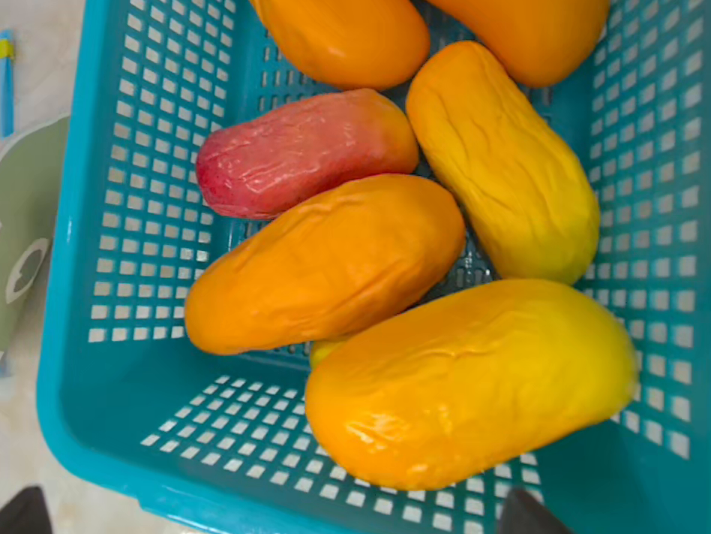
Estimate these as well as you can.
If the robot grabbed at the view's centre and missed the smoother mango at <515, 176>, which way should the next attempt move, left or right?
right
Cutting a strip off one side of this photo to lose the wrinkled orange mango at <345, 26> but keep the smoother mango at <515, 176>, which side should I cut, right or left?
left
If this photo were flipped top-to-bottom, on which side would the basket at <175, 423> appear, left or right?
left
